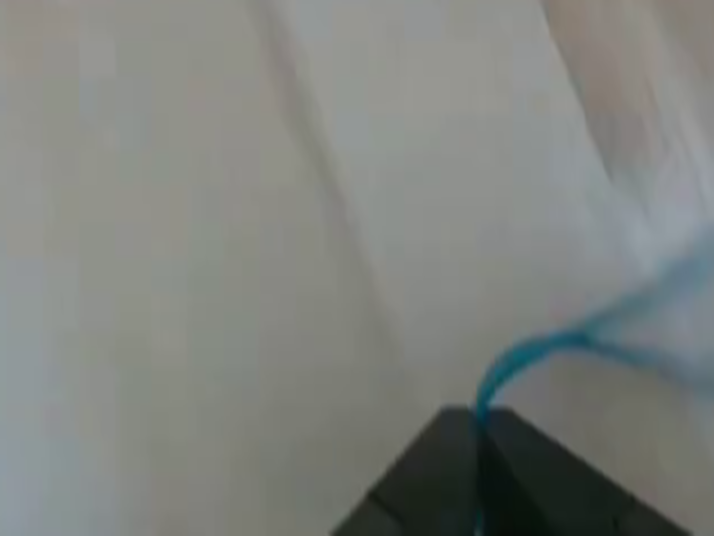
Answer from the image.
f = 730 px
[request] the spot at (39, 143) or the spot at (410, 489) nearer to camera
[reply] The spot at (410, 489)
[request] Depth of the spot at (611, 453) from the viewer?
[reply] 12cm
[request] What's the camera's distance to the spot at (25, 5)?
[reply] 15cm
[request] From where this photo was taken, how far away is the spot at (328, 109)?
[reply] 13cm
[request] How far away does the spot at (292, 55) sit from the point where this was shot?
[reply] 14cm
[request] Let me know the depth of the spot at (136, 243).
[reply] 14cm
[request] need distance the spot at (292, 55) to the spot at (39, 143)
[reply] 5cm
